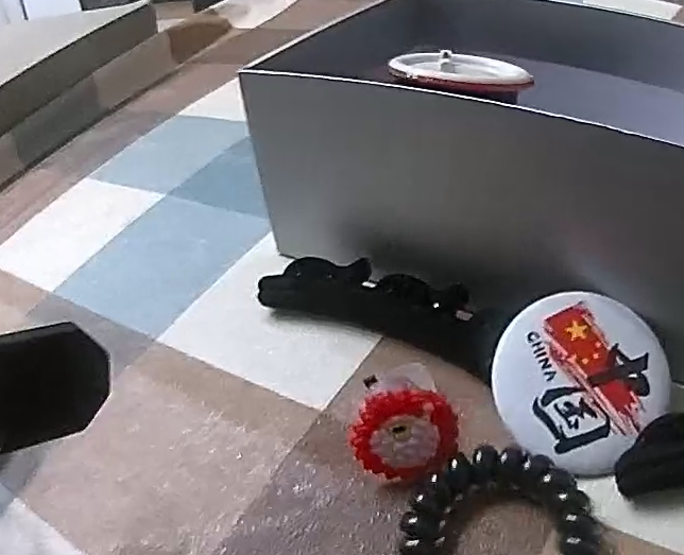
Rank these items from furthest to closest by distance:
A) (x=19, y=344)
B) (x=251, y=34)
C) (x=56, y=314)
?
(x=251, y=34) > (x=56, y=314) > (x=19, y=344)

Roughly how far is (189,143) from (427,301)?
0.577 feet

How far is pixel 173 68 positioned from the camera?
400 millimetres

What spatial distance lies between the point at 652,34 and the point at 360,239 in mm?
118

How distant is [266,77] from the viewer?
17.1 centimetres

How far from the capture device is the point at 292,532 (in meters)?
0.135

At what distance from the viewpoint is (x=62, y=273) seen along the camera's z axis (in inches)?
9.26

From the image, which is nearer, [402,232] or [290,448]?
[290,448]

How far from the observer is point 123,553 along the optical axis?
138mm

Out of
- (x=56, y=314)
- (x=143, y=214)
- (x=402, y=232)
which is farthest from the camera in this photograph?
(x=143, y=214)

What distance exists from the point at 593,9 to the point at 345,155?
0.104 meters

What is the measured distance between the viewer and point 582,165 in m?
0.132

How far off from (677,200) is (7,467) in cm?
18.4

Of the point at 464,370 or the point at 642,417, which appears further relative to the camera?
the point at 464,370

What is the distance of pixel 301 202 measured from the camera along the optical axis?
0.630 feet

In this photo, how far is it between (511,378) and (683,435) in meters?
0.040

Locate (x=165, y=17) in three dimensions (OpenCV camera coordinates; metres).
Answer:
(-0.689, -0.972, 2.245)

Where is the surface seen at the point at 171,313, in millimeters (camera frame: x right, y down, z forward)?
(-54, 10, 202)

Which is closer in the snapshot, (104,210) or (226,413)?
(226,413)

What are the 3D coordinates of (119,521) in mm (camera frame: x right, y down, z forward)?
(-56, 55, 145)

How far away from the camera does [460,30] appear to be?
231mm

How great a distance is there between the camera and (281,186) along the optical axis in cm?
19.3

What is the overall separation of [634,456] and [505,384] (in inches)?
1.29
